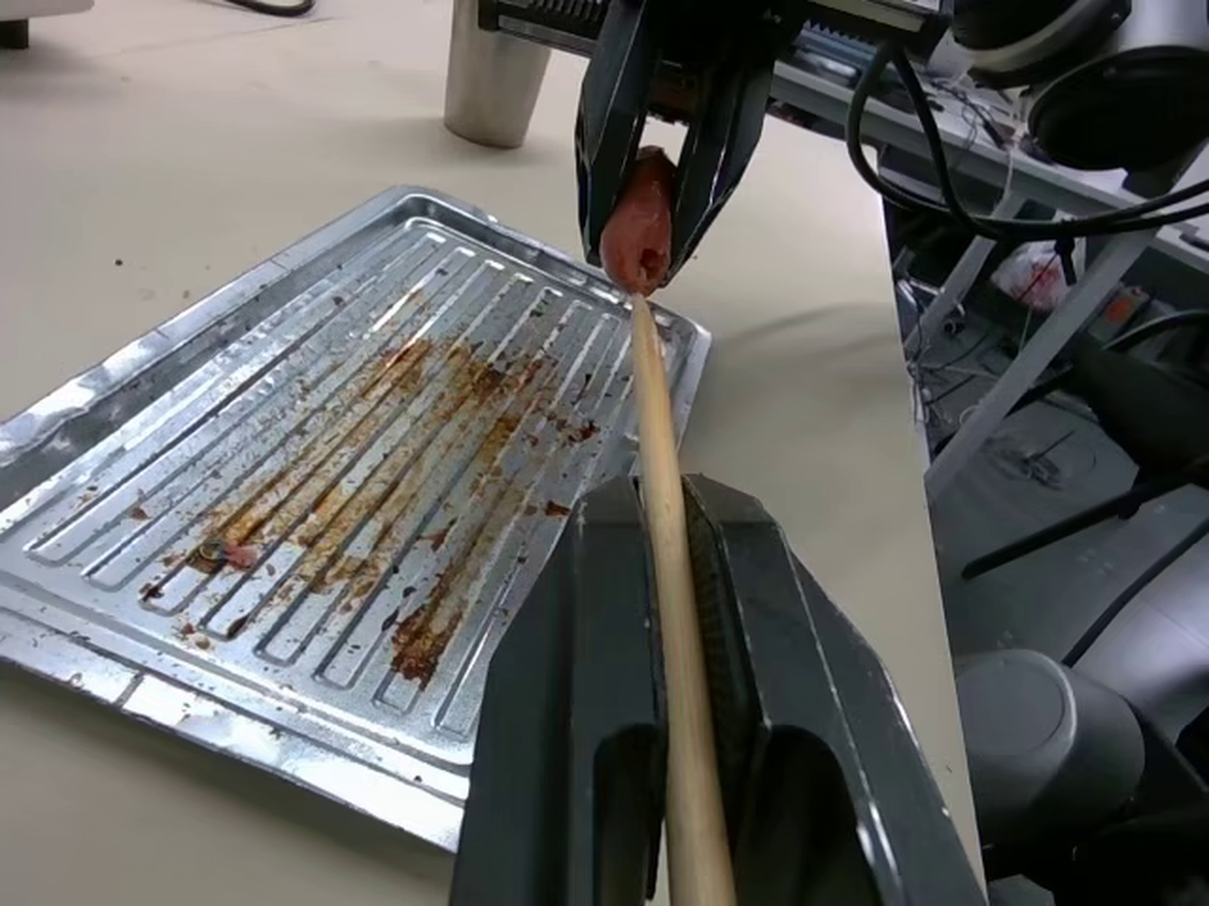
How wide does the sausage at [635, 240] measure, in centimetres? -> Approx. 1.4 cm.
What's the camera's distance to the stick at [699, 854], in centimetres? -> Approx. 6.1 cm.
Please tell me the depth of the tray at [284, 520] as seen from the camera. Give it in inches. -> Approx. 7.0 in.
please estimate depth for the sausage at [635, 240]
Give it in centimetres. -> Approx. 16.5 cm.
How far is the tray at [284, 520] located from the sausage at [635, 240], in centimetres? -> Approx. 10.6 cm.
